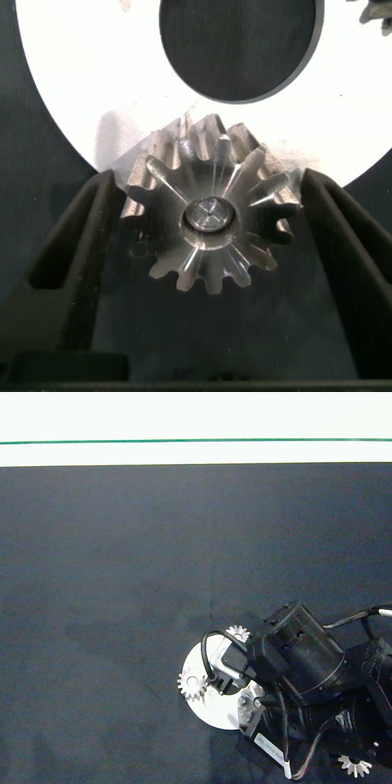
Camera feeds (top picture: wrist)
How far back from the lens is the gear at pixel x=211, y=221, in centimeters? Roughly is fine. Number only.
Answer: 11
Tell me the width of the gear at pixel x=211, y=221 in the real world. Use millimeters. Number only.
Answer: 50
